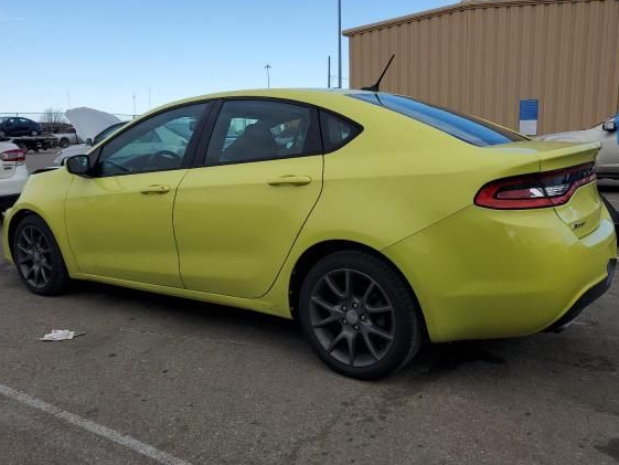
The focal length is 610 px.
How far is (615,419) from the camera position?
2.72 metres

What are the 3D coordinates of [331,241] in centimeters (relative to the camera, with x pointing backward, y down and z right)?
(-309, 4, 11)

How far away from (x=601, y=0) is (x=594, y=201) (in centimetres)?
1033

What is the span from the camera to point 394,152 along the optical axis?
296 cm

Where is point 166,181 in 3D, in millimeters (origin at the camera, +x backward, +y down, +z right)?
(-3773, -315, -891)

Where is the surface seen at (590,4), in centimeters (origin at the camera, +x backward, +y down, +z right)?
(-1171, -436, 540)

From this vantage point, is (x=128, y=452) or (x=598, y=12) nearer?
(x=128, y=452)

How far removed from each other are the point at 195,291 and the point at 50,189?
1665mm

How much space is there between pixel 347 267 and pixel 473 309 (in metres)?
0.65

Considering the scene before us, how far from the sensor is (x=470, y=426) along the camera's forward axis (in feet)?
8.80

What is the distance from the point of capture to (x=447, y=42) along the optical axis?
42.9ft

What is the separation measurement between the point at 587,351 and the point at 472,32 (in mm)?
10585

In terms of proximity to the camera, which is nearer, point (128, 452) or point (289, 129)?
point (128, 452)

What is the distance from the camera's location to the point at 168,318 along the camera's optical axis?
4236mm

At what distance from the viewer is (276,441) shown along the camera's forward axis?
8.54ft

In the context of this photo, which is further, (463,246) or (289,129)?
(289,129)

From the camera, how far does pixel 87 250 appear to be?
4.35m

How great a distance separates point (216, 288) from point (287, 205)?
79cm

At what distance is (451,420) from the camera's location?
274cm

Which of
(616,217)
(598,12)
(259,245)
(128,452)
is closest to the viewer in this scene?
(128,452)

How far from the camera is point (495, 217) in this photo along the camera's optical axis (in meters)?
2.64

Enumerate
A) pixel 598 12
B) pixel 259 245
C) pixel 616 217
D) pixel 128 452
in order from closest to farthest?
pixel 128 452 < pixel 259 245 < pixel 616 217 < pixel 598 12

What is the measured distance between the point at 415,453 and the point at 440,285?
2.45 feet
